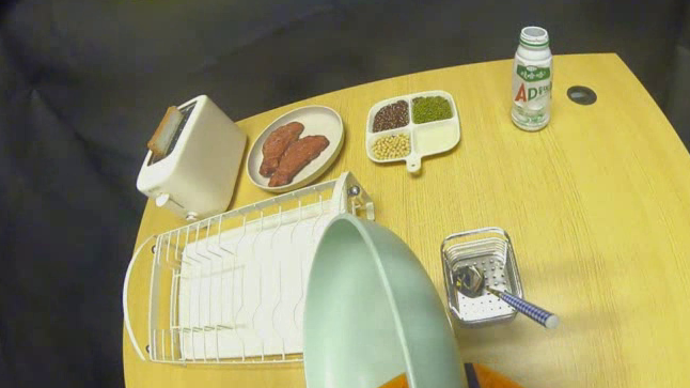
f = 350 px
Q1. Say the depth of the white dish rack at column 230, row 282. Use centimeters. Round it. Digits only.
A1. 52

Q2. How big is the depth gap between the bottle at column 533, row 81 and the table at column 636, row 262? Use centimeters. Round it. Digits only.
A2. 8

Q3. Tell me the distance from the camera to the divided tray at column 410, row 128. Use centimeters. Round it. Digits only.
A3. 54

